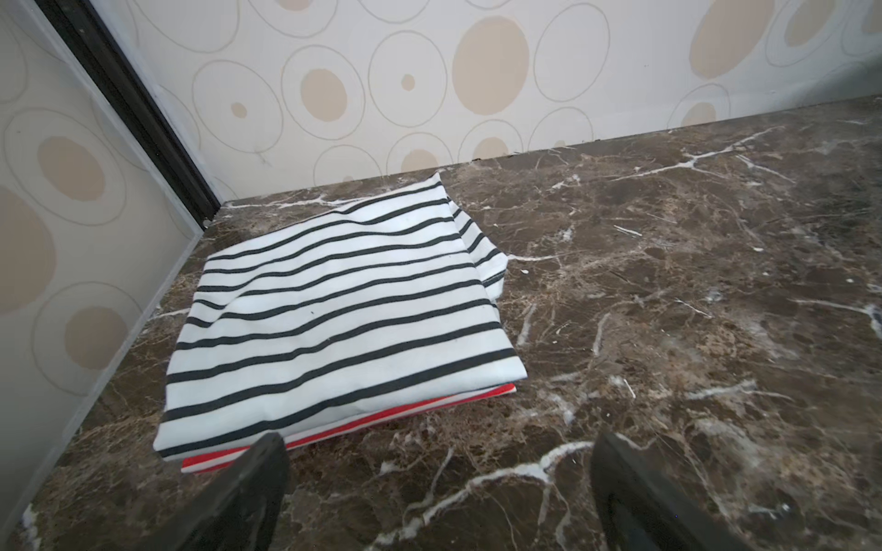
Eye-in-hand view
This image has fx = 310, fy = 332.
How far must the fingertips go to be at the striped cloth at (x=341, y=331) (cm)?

Looks like 11.2 cm.

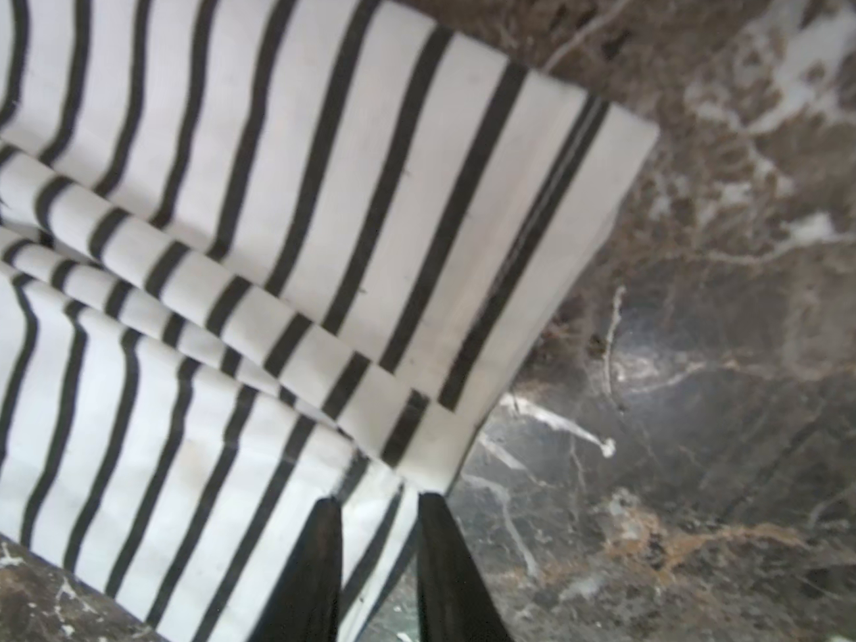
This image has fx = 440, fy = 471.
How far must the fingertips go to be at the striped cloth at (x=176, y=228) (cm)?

Looks like 8.7 cm.

